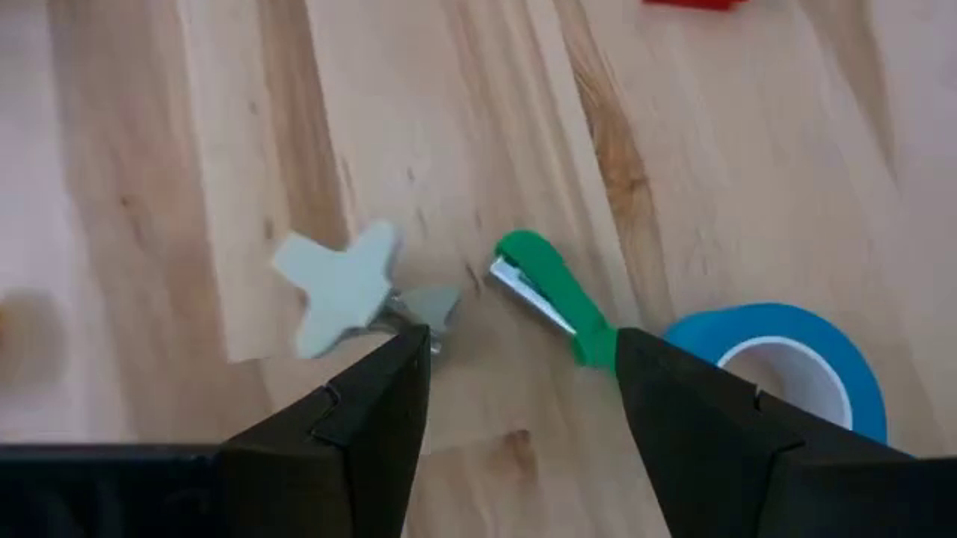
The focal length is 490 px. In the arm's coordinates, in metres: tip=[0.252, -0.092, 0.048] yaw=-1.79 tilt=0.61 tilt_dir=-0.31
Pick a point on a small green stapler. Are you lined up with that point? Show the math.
Small green stapler: at (551, 295)
Going straight down, the gripper lands at: (505, 372)
Offset right in the picture ≈ 0.013 m
Offset up in the picture ≈ 0.022 m
Picture right, in the arm's axes = (cos(yaw), sin(yaw)) = (cos(-1.79), sin(-1.79)) = (-0.217, -0.976)
Picture up, in the arm's axes = (-sin(yaw), cos(yaw)) = (0.976, -0.217)
Move = offset right × picture right + offset up × picture up = 0.013 × (-0.217, -0.976) + 0.022 × (0.976, -0.217) = (0.019, -0.017) m
New position = tip + move = (0.252, -0.092) + (0.019, -0.017) = (0.271, -0.109) m
Distance to move = √(0.019² + (-0.017)²) = 0.025 m
Lined up (within 0.02 m)? 0.025 ≥ 0.02, so no
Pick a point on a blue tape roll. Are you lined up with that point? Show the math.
Blue tape roll: at (778, 359)
Going straight down, the gripper lands at: (505, 372)
Offset right in the picture ≈ 0.085 m
Offset up in the picture ≈ 0.003 m
Picture right, in the arm's axes = (cos(yaw), sin(yaw)) = (cos(-1.79), sin(-1.79)) = (-0.217, -0.976)
Picture up, in the arm's axes = (-sin(yaw), cos(yaw)) = (0.976, -0.217)
Move = offset right × picture right + offset up × picture up = 0.085 × (-0.217, -0.976) + 0.003 × (0.976, -0.217) = (-0.016, -0.084) m
New position = tip + move = (0.252, -0.092) + (-0.016, -0.084) = (0.236, -0.176) m
Distance to move = √((-0.016)² + (-0.084)²) = 0.086 m
Lined up (within 0.02 m)? 0.086 ≥ 0.02, so no
